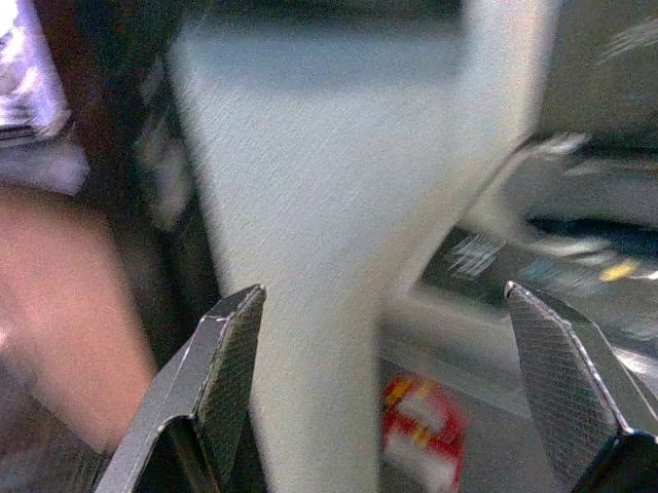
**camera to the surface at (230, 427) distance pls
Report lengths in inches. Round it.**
~3 inches

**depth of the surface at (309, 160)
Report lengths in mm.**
~417 millimetres

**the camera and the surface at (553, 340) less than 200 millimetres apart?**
yes

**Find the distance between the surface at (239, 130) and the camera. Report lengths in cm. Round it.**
~34 centimetres

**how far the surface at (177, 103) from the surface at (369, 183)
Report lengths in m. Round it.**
~0.25 metres

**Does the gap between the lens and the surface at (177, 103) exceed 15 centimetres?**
yes

